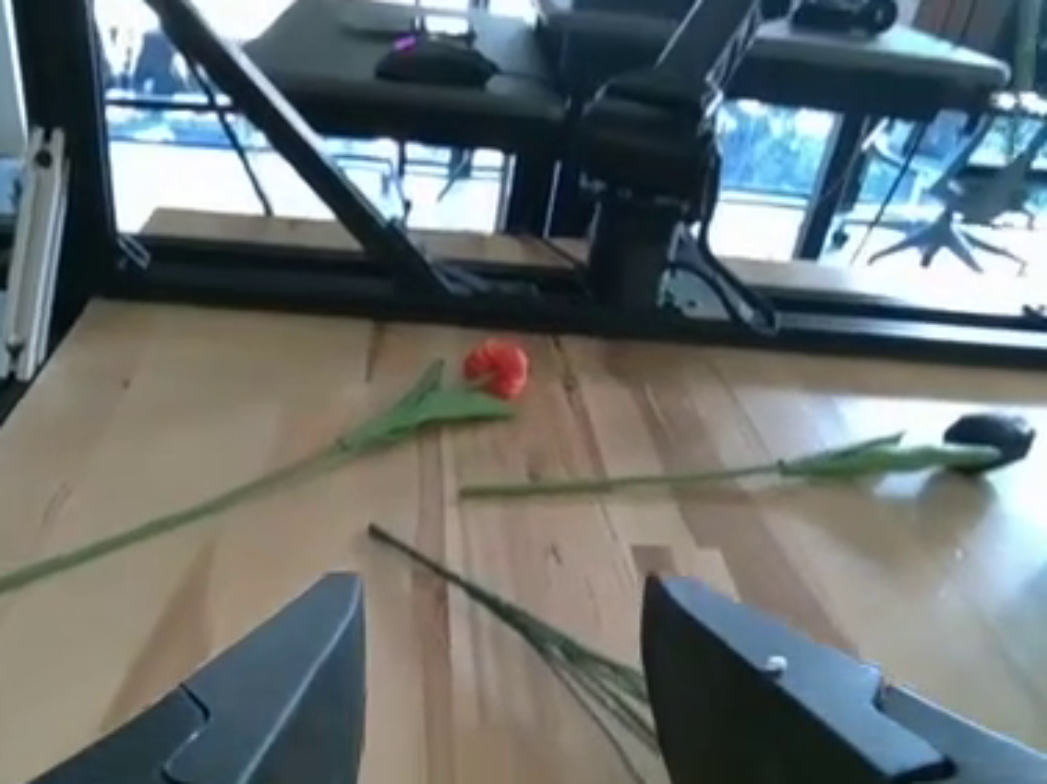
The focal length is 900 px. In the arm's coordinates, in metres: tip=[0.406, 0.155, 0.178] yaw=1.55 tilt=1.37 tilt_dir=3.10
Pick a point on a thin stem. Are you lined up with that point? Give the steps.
Thin stem: pixel (516, 635)
Spot straight below the gripper: below the picture
Gap right in the picture ≈ 0.037 m
Gap up in the picture ≈ 0.192 m
Picture right, in the arm's axes = (cos(yaw), sin(yaw)) = (cos(1.55), sin(1.55)) = (0.021, 1.000)
Picture up, in the arm's axes = (-sin(yaw), cos(yaw)) = (-1.000, 0.021)
Move = gap right × picture right + gap up × picture up = 0.037 × (0.021, 1.000) + 0.192 × (-1.000, 0.021) = (-0.191, 0.041) m
Target = tip + move = (0.406, 0.155) + (-0.191, 0.041) = (0.215, 0.196) m
Distance to move = √((-0.191)² + 0.041²) = 0.195 m
Lined up (within 0.02 m)? 0.195 ≥ 0.02, so no
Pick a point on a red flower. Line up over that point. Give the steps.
Red flower: pixel (494, 372)
Spot straight below the gripper: below the picture
Gap right in the picture ≈ 0.036 m
Gap up in the picture ≈ 0.380 m
Picture right, in the arm's axes = (cos(yaw), sin(yaw)) = (cos(1.55), sin(1.55)) = (0.021, 1.000)
Picture up, in the arm's axes = (-sin(yaw), cos(yaw)) = (-1.000, 0.021)
Move = gap right × picture right + gap up × picture up = 0.036 × (0.021, 1.000) + 0.380 × (-1.000, 0.021) = (-0.379, 0.044) m
Target = tip + move = (0.406, 0.155) + (-0.379, 0.044) = (0.027, 0.199) m
Distance to move = √((-0.379)² + 0.044²) = 0.382 m
Already lined up (within 0.02 m)? 0.382 ≥ 0.02, so no
